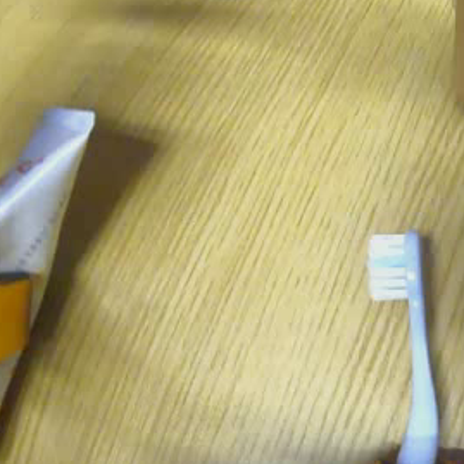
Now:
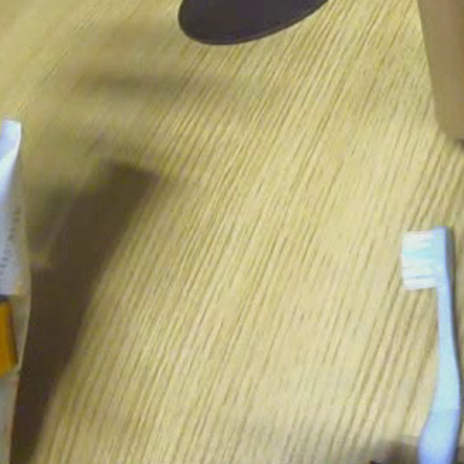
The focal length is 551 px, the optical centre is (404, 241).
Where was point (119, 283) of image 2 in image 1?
[98, 239]
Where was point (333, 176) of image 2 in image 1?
[334, 138]
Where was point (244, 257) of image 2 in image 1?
[235, 217]
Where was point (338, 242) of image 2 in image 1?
[338, 205]
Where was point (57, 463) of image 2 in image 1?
[24, 431]
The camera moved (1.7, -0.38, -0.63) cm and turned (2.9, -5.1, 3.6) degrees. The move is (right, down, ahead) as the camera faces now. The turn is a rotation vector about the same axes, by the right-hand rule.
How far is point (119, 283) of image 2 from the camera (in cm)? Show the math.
In image 1: (98, 239)
Lens distortion: too large to triangulate
Depth by eye ≈ 20.1 cm
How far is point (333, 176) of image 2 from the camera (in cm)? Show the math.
In image 1: (334, 138)
Lens distortion: too large to triangulate
Depth by eye ≈ 20.7 cm
